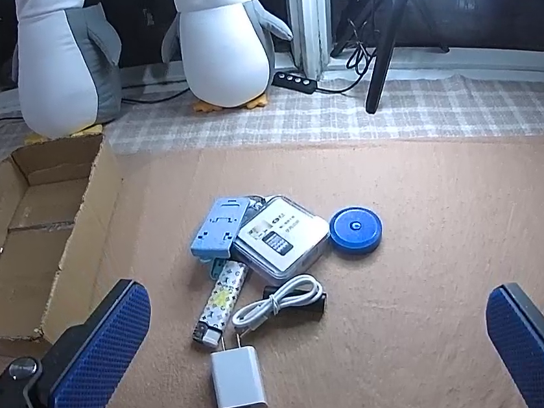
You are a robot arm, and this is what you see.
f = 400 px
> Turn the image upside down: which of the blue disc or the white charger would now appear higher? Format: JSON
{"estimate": "the white charger"}
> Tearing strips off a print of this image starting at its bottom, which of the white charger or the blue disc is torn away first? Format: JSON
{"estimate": "the white charger"}
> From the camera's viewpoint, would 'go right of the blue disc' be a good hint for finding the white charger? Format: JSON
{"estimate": "no"}
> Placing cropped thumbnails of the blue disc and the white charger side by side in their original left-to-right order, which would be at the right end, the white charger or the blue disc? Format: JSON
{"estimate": "the blue disc"}
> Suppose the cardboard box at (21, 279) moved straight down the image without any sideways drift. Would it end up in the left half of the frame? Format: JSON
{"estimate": "yes"}
